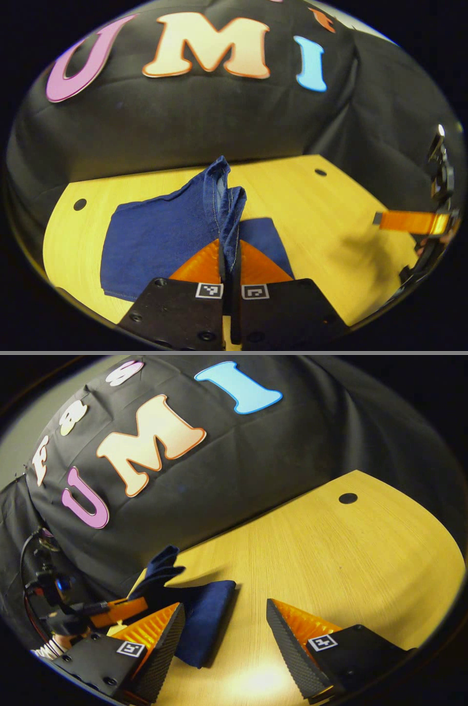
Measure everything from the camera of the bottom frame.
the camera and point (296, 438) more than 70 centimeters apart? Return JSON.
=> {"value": false}
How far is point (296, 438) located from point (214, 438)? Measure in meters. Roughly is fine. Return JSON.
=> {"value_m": 0.23}
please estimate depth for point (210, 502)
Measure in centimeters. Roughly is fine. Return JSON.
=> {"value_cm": 51}
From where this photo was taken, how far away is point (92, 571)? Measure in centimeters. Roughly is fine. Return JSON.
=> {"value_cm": 74}
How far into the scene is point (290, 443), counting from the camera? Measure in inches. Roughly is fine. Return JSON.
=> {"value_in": 15}
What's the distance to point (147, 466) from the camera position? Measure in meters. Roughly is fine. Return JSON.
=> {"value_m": 0.44}
